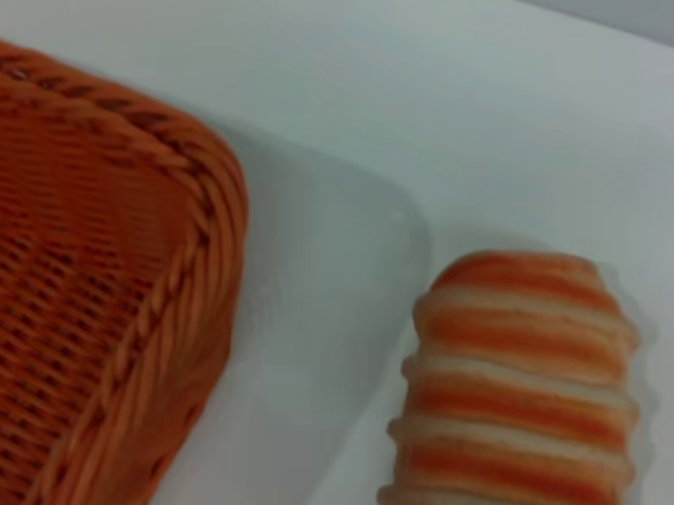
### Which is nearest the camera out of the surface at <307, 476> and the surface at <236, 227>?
The surface at <236, 227> is the nearer one.

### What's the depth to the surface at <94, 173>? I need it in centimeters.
Looks like 24.1 centimetres.

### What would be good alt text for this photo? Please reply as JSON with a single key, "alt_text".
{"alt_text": "Close view of an orange woven basket and a striped, bread-like item on a white surface"}

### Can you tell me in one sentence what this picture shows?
An orange woven basket sits on a white surface beside a ridged, bread-like item with brown and cream stripes.

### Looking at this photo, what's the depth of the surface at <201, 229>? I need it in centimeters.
I'd estimate 18.4 centimetres.

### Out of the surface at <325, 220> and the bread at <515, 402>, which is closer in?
The bread at <515, 402> is the nearer one.

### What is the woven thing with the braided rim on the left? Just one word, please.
Basket

